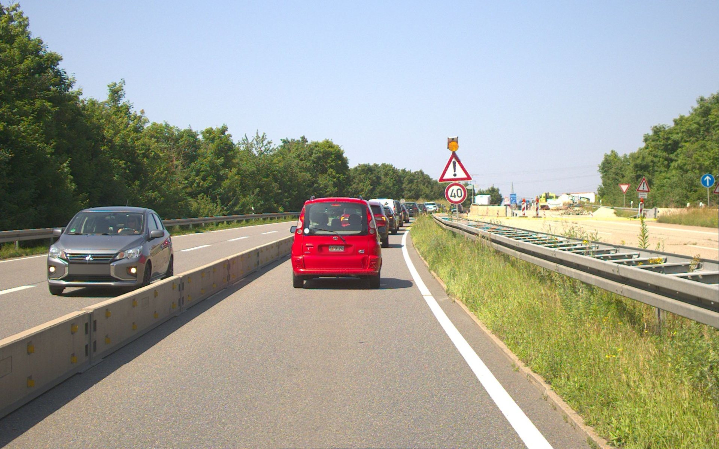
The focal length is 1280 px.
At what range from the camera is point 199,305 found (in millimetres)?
18478

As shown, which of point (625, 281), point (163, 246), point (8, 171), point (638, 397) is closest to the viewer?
point (638, 397)

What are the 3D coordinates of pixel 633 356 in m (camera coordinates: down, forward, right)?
(1.15, 10.80, 2.33)

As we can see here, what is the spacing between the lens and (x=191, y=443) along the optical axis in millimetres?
8240

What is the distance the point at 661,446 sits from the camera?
288 inches

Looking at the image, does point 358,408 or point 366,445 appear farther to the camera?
point 358,408

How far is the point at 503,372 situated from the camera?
1173 centimetres

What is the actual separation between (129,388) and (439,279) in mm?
15706

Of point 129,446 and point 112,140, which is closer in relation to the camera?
point 129,446

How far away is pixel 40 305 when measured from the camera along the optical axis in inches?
763

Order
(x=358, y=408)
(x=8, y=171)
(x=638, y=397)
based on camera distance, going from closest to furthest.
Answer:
(x=638, y=397) < (x=358, y=408) < (x=8, y=171)

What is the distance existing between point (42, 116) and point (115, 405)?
39168 millimetres

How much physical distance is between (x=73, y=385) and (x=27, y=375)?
4.99 feet

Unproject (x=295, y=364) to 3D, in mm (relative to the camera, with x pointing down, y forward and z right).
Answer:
(1374, 12215, -586)

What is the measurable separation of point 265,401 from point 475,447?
2.46 meters

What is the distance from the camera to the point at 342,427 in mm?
8864

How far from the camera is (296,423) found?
29.4ft

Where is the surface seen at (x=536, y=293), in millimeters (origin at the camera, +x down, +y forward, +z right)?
(899, 15683, 2188)

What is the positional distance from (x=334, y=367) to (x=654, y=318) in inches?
123

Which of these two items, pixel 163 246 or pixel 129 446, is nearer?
pixel 129 446

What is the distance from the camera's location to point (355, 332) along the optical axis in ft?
50.5

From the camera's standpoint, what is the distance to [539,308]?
49.1 ft

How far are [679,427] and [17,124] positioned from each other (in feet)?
125
